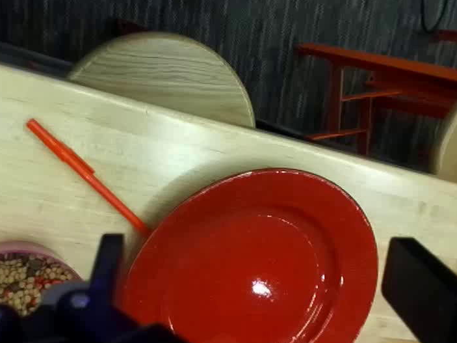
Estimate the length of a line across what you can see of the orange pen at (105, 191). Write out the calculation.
Real size ≈ 13.6 cm
Opposite edges: (28, 119), (149, 233)
Apparent size = √((149 − 28)² + (233 − 119)²) = 166 px
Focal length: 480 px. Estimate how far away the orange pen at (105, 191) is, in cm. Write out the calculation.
Distance from the camera = focal length × real size ÷ apparent size = 480 × 13.6 ÷ 166 = 39.3 cm
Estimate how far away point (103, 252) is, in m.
0.139
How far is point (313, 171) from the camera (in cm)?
44.0
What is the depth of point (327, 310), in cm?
47.9
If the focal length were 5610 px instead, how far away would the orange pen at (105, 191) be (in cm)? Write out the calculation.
Distance from the camera = focal length × real size ÷ apparent size = 5610 × 13.6 ÷ 166 = 459.6 cm
